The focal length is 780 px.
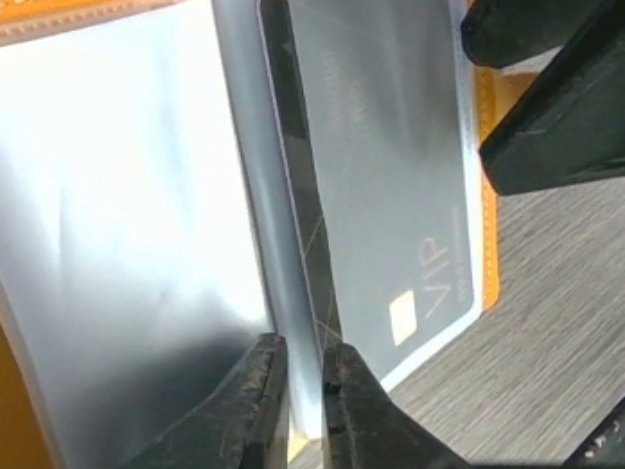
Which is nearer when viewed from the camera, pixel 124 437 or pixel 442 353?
pixel 124 437

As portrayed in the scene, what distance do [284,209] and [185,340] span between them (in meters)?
0.030

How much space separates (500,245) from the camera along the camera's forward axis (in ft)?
0.721

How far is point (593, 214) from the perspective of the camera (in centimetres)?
26.0

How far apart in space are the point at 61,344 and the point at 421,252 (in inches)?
3.34

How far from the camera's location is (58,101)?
111 mm

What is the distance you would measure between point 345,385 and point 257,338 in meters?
0.035

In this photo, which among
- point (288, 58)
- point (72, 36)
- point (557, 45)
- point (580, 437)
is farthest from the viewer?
point (580, 437)

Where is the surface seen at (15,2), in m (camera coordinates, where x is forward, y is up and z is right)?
(0.109, 0.032, -0.041)

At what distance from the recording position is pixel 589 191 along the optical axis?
0.254 metres

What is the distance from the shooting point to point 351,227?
0.506 feet

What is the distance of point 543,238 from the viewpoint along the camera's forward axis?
237 mm

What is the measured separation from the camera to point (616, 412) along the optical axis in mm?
303

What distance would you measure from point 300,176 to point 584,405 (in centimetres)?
18.3

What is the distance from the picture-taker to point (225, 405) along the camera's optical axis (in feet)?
0.349

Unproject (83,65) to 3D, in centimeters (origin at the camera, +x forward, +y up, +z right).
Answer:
(11.3, 2.4, -3.3)

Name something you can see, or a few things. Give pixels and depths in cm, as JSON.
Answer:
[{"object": "dark card", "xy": [370, 119], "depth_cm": 15.4}]

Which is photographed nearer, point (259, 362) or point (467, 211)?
point (259, 362)
